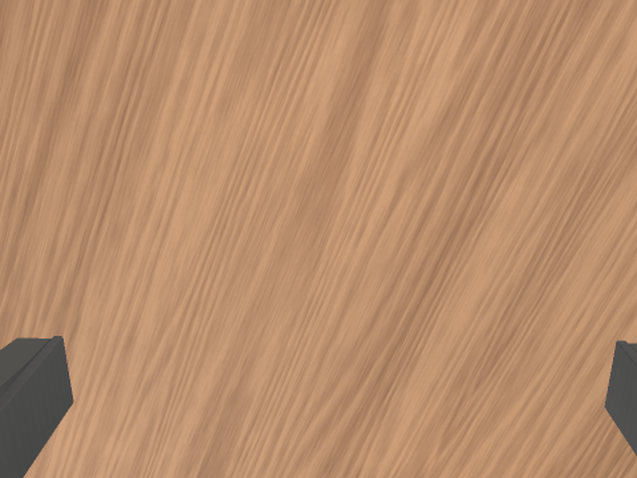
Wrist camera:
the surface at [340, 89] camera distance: 14.5 cm.
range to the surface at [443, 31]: 14.0 cm.
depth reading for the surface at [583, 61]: 14.2 cm.
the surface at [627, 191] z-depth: 15.1 cm.
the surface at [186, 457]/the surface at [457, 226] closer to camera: The surface at [457, 226].
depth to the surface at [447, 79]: 14.3 cm.
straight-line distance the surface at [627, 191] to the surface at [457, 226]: 4.1 cm.
